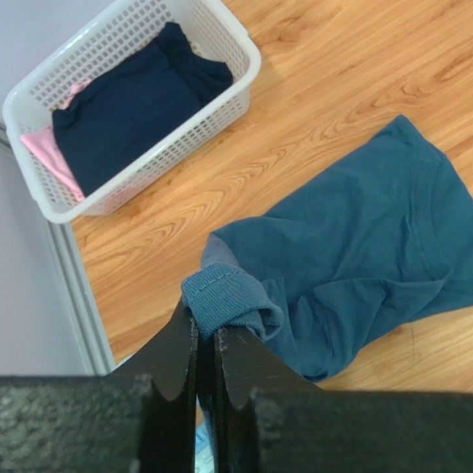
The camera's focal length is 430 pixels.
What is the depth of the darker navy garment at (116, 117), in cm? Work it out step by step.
True size ~ 24.9 cm
Edges: (66, 157), (197, 55)
Size in the image = sqrt((197 - 66)**2 + (157 - 55)**2) = 166 px
Distance from the camera = focal length * true size / size in the image = 430 * 24.9 / 166 = 64.5 cm
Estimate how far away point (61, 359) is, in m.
0.622
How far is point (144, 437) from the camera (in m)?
0.034
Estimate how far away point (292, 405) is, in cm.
3.2
